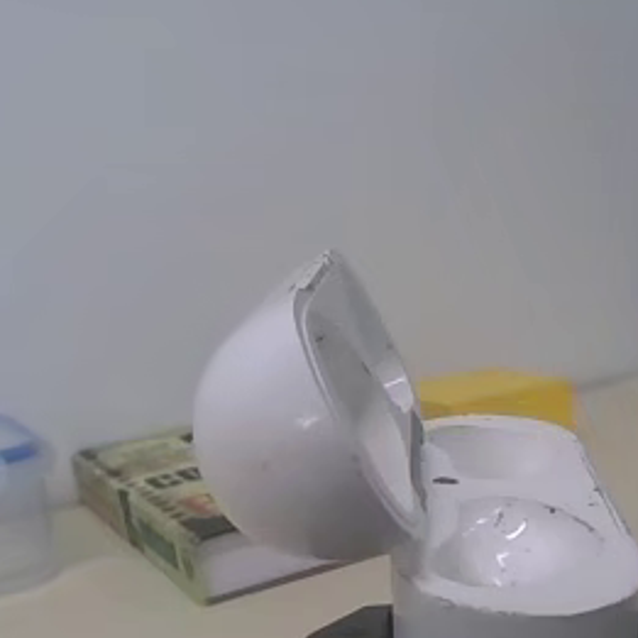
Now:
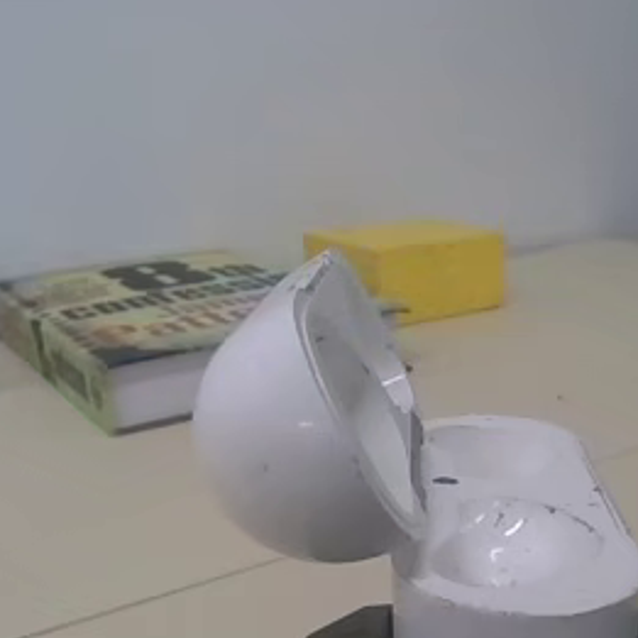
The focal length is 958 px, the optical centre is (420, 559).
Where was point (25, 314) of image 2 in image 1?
[111, 483]
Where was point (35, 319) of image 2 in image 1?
[122, 489]
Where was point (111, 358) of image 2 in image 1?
[202, 530]
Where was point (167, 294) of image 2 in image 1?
hidden
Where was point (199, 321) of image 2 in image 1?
hidden
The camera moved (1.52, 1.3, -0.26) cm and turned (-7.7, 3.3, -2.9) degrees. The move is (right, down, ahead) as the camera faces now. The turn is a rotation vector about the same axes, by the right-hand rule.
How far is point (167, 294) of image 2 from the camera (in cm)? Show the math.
Match in image 1: hidden, so can't triangulate
Depth by eye ~ 54.0 cm
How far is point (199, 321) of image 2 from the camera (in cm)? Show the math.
Match in image 1: hidden, so can't triangulate
Depth by eye ~ 48.5 cm
